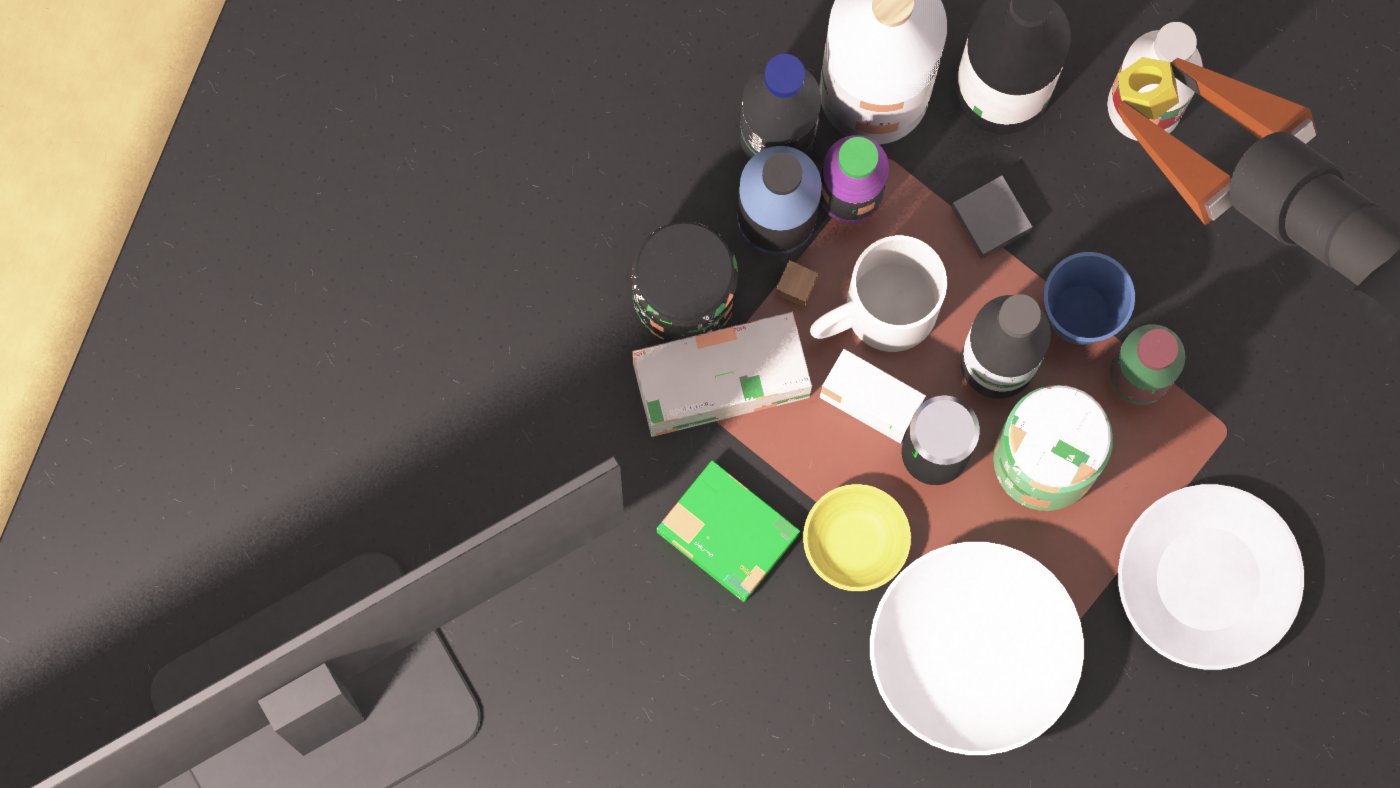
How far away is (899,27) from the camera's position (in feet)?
11.27

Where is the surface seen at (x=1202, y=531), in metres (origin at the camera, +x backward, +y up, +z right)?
(-3.672, -0.108, 0.393)

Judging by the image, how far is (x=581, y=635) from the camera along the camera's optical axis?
366.1cm

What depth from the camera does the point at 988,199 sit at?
145.15 inches

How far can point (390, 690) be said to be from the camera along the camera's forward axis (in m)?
3.64

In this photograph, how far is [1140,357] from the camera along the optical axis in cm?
356.5

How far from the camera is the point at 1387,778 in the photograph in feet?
11.97

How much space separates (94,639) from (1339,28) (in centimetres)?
109.6

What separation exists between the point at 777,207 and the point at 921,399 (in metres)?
0.19

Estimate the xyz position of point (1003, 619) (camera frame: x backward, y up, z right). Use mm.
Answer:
(-3660, -176, 237)

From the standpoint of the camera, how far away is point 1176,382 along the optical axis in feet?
12.12

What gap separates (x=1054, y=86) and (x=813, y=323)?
0.878ft

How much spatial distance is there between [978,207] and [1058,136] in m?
0.09

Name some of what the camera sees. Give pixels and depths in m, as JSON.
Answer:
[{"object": "bowl", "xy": [857, 537], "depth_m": 3.669}]

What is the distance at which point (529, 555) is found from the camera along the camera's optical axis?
11.333ft
